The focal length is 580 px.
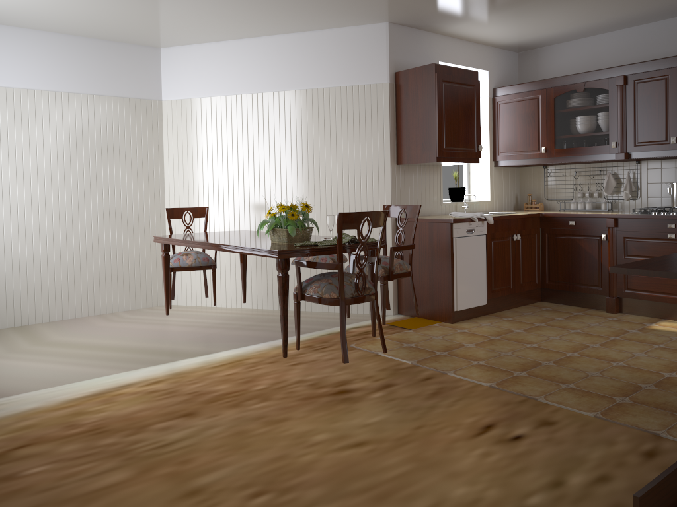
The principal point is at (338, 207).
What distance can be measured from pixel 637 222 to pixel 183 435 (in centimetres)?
378

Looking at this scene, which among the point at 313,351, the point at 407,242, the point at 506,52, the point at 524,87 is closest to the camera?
the point at 313,351

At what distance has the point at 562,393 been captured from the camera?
9.62ft

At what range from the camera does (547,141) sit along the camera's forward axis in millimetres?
5330

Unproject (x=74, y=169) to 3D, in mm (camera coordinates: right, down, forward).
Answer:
(-2284, -325, 5053)

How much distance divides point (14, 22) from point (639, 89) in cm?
502

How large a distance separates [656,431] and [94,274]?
4434 millimetres

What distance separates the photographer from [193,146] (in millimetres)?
5458

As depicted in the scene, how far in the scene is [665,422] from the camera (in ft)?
8.35

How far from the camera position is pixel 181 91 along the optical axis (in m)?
5.50

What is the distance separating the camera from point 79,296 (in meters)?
5.09

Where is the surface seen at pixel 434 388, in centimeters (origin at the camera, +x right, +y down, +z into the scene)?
(50, 96, 308)

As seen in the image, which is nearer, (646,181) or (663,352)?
(663,352)

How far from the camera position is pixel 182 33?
16.7ft

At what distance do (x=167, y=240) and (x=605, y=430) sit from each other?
2780 mm

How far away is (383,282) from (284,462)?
1553 millimetres

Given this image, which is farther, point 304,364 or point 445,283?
point 445,283

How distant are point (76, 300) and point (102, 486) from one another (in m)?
3.29

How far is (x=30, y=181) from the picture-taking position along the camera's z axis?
15.9ft

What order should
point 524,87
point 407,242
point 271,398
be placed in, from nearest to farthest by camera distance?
point 271,398 < point 407,242 < point 524,87

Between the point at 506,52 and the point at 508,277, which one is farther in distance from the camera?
the point at 506,52

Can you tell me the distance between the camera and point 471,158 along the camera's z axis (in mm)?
4856

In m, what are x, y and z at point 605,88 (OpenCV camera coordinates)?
(2.24, -0.99, 4.90)
